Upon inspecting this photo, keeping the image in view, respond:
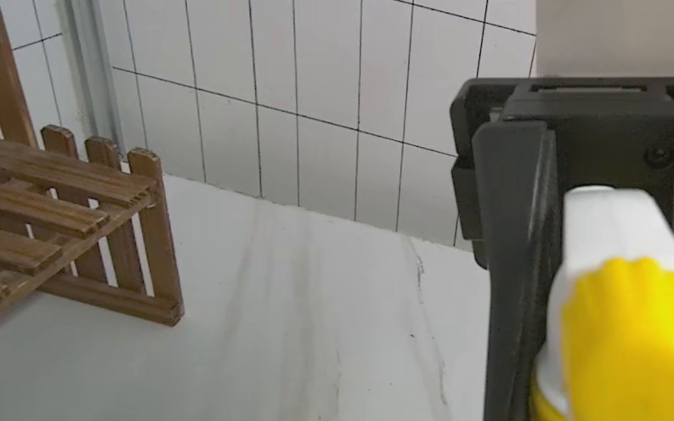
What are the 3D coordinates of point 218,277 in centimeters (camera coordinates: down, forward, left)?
(6.2, 64.7, 10.8)

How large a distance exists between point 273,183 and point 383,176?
14.9 centimetres

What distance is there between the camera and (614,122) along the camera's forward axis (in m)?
0.124

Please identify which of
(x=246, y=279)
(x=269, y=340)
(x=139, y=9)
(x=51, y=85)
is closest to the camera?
(x=269, y=340)

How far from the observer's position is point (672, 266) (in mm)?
76

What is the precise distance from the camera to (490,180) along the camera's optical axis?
0.125m

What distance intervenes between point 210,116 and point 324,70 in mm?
164

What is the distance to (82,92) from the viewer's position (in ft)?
2.666

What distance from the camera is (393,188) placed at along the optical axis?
2.413 ft

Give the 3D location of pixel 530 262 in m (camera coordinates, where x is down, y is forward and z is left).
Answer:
(0.010, 0.110, -0.039)

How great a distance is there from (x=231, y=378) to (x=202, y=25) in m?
0.381

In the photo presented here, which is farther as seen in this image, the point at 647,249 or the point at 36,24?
the point at 36,24

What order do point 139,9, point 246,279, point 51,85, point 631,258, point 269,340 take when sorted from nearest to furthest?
point 631,258
point 269,340
point 246,279
point 139,9
point 51,85

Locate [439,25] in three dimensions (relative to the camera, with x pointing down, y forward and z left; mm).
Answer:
(-189, 614, -113)

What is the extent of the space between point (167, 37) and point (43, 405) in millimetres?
391

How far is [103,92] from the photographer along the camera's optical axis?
2.642 ft

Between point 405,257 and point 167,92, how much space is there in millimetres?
350

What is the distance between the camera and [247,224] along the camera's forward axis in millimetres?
715

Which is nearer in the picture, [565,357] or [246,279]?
[565,357]

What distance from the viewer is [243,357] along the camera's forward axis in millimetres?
562

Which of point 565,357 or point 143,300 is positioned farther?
point 143,300

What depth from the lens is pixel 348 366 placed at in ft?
1.801

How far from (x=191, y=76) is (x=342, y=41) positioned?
19.7 centimetres
